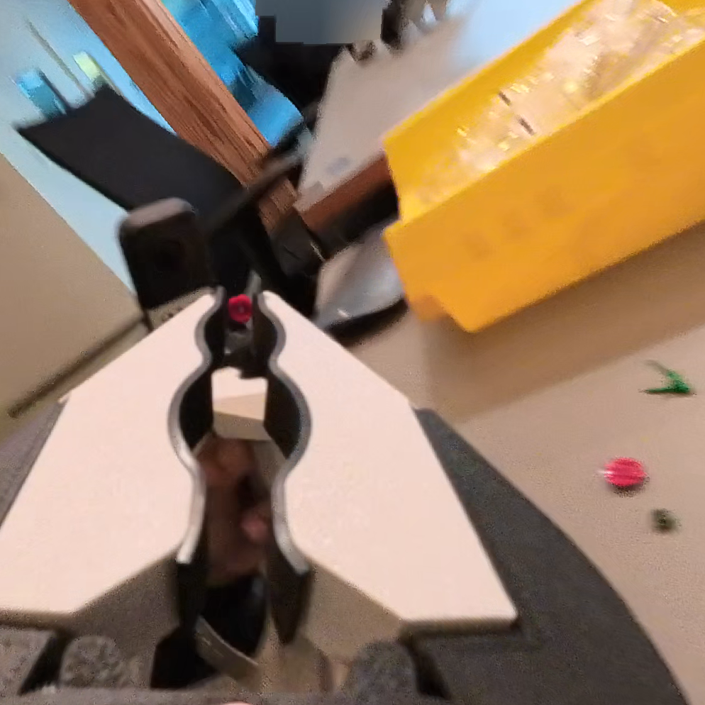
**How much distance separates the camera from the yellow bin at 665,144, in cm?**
34.1

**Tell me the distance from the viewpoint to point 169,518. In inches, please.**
2.8

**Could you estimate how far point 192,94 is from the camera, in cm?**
167.4

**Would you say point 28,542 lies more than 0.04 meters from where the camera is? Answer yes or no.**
yes

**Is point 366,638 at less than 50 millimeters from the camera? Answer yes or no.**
no

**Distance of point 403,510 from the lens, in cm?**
7.9

